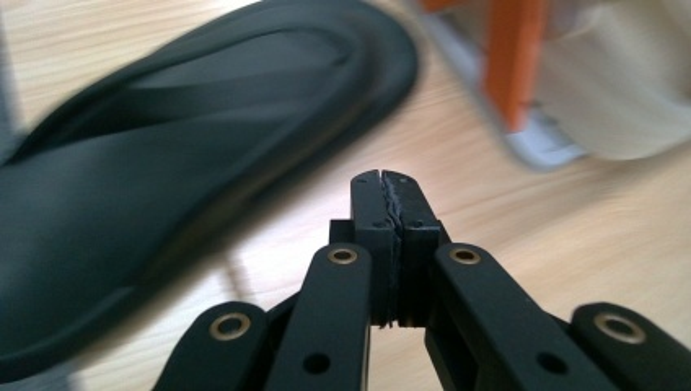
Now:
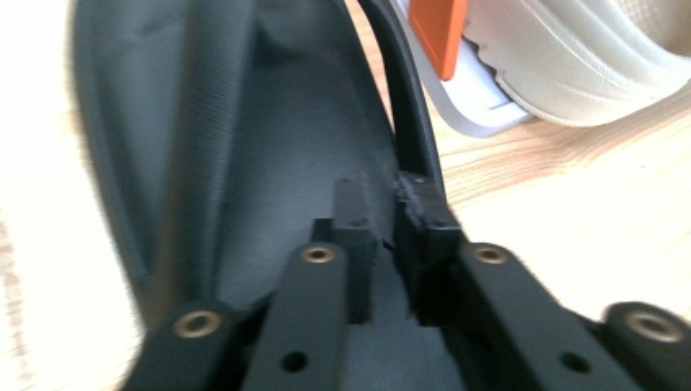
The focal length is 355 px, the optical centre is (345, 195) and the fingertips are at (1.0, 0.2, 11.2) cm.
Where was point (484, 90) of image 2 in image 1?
[546, 137]
